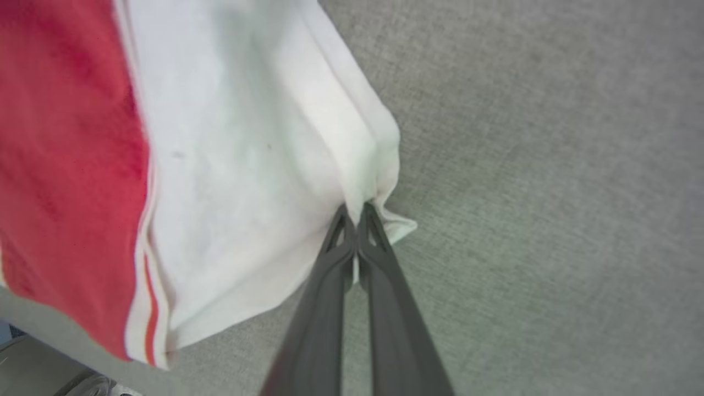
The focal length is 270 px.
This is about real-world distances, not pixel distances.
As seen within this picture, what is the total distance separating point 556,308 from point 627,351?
42 mm

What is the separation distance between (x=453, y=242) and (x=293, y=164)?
2.58 inches

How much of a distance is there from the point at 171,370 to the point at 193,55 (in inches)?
5.59

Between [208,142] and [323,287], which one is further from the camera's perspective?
[208,142]

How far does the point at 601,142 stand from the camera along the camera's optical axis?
9.2 centimetres

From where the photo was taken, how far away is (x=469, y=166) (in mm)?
95

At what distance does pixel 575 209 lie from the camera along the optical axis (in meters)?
0.096

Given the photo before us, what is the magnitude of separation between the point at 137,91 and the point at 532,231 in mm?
152

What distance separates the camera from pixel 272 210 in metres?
0.096

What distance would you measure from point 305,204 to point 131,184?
0.069 metres

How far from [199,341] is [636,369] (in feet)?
0.638

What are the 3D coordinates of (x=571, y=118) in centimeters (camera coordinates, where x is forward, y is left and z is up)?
(9.1, -7.7, 2.6)

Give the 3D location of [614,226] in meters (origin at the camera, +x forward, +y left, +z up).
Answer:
(0.096, -0.099, -0.012)

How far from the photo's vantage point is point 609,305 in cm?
10.2

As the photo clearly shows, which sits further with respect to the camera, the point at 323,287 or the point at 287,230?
the point at 287,230

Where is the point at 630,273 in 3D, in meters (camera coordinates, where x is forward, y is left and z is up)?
(0.099, -0.110, -0.031)

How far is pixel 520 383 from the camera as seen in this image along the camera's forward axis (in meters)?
0.111

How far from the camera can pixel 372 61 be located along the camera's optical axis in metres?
0.090

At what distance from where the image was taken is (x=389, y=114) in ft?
0.302

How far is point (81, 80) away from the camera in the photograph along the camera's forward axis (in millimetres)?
96
